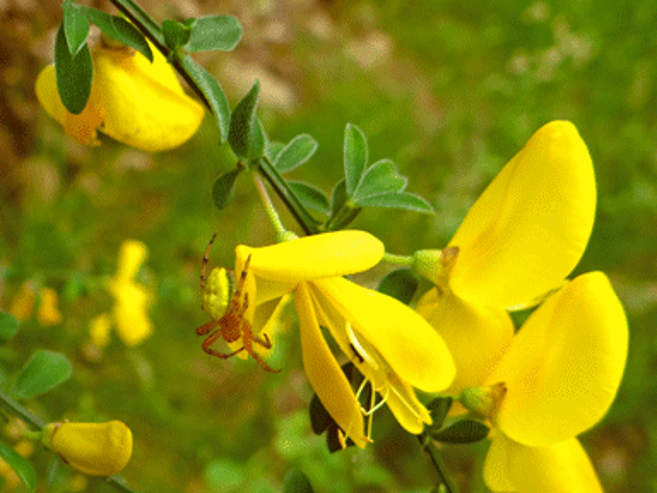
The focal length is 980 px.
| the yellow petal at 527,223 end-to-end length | 0.018 m. |
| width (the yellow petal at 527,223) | 0.011 m. |
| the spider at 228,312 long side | 0.012 m. |
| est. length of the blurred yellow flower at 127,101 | 0.018 m. |
